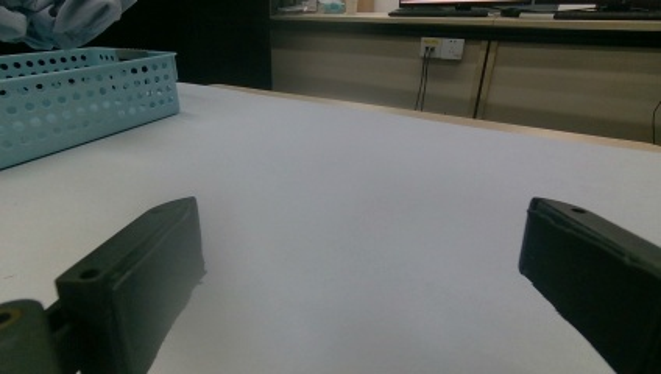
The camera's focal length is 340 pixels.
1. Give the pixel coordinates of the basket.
(78, 92)
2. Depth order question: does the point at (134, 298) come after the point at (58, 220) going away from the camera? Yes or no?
No
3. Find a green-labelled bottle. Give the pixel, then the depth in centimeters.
This image doesn't seem to have a green-labelled bottle in it.
